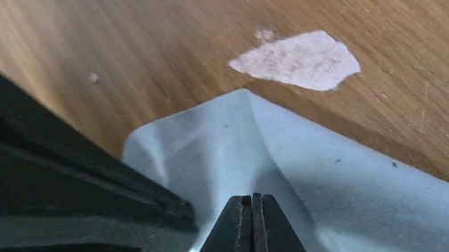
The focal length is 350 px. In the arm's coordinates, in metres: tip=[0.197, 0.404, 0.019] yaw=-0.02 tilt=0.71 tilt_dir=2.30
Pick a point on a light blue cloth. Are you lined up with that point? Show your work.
Light blue cloth: at (420, 242)
Where the gripper would land if it went straight down: (260, 210)
Error right in the image ≈ 0.042 m
Error up in the image ≈ -0.001 m
Image right, in the arm's axes = (cos(yaw), sin(yaw)) = (cos(-0.02), sin(-0.02)) = (1.000, -0.020)
Image up, in the arm's axes = (-sin(yaw), cos(yaw)) = (0.020, 1.000)
Move = error right × image right + error up × image up = 0.042 × (1.000, -0.020) + (-0.001) × (0.020, 1.000) = (0.042, -0.002) m
Target = tip + move = (0.197, 0.404) + (0.042, -0.002) = (0.239, 0.402) m
Length of the move = √(0.042² + (-0.002)²) = 0.042 m
Lined up (within 0.02 m)? 0.042 ≥ 0.02, so no
